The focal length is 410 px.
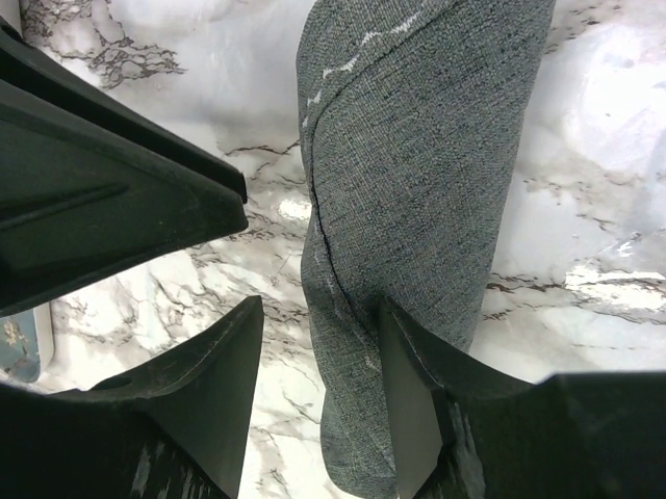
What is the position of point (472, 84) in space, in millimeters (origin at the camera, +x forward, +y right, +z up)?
(115, 39, 47)

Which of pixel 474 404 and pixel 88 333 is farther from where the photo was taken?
pixel 88 333

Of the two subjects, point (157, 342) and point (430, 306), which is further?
point (157, 342)

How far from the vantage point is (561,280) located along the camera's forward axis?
0.532 feet

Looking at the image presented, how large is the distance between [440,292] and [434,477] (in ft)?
0.272

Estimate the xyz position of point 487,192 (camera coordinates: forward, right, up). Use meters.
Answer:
(0.134, 0.050, 0.019)

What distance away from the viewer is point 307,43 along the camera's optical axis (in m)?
0.123

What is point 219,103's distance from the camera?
203mm

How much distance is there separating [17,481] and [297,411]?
0.225 metres

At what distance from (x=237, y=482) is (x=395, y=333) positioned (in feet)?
0.198

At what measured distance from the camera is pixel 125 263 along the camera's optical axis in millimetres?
123

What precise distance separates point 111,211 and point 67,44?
0.182m

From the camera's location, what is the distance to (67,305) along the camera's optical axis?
0.324 metres

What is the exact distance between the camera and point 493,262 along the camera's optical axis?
17.1cm

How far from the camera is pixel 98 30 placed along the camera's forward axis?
0.220m

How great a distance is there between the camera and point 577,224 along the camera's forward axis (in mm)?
153

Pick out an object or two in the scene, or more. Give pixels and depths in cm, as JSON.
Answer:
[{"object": "napkin", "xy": [416, 156], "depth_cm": 12.4}]

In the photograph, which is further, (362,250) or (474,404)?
(362,250)
